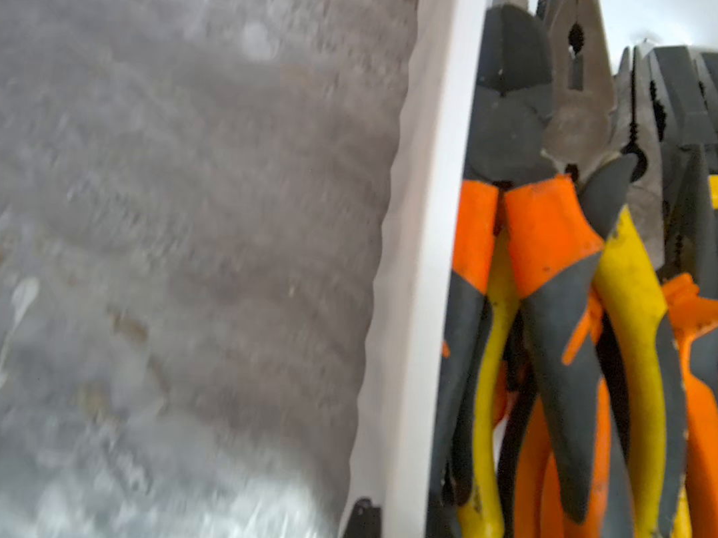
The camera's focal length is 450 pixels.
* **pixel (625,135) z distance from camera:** 12.4 cm
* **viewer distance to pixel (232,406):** 13.2 cm
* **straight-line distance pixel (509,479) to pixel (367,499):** 3.5 cm
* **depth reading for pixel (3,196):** 11.6 cm
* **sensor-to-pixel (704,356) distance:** 10.3 cm
